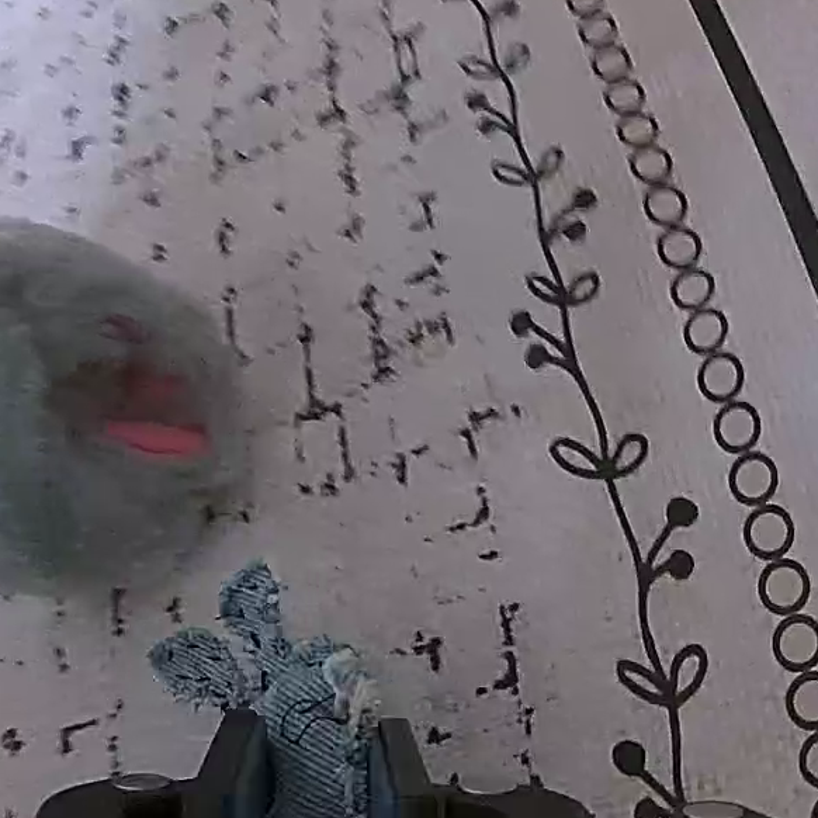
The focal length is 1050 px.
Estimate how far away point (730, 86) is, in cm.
22.2
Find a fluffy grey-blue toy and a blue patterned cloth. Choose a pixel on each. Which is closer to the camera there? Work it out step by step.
Fluffy grey-blue toy: at (42, 404), depth ≈ 21.1 cm
Blue patterned cloth: at (307, 689), depth ≈ 13.7 cm
Compare the depths: 13.7 < 21.1
Closer to the camera: blue patterned cloth
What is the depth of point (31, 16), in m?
0.422
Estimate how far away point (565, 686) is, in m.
0.194
